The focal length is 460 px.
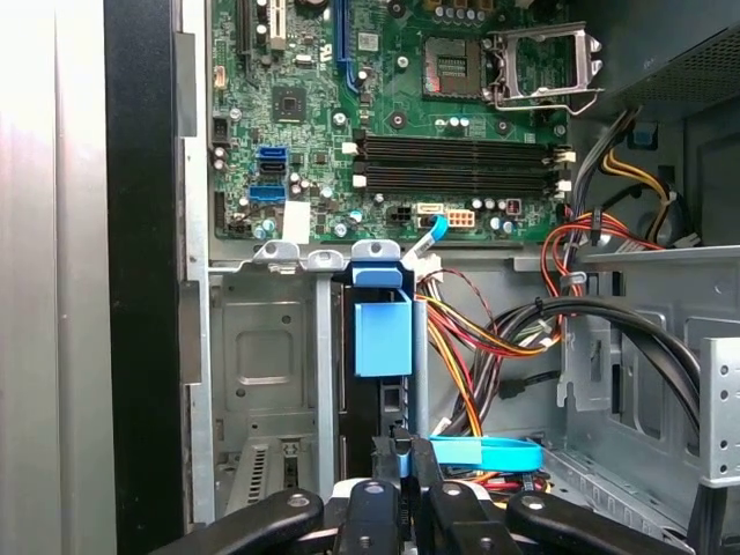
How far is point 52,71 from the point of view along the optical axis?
285mm

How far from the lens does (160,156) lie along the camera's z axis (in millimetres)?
133

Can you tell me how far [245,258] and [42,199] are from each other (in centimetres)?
13.2

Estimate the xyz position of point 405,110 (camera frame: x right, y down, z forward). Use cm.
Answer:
(2.3, -11.6, 30.5)

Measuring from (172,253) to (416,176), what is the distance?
0.199m

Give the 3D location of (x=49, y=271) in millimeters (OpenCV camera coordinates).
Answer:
(-204, -8, 287)

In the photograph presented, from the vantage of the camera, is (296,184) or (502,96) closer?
(296,184)

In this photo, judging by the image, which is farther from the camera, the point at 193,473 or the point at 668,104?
the point at 668,104

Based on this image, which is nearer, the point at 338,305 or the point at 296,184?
the point at 338,305

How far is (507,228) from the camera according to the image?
311 mm

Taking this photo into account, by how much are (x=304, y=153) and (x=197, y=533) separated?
0.242 m

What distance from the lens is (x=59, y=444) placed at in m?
0.290

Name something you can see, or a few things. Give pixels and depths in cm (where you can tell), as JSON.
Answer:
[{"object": "blue flat cable", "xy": [486, 453]}, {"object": "dark slab", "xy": [368, 404], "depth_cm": 16.6}]

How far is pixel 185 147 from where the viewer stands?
0.460ft

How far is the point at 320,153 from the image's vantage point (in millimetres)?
293

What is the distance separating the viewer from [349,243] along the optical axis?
0.302 meters

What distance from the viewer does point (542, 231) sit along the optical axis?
0.324m

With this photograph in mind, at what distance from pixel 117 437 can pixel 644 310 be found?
263 millimetres
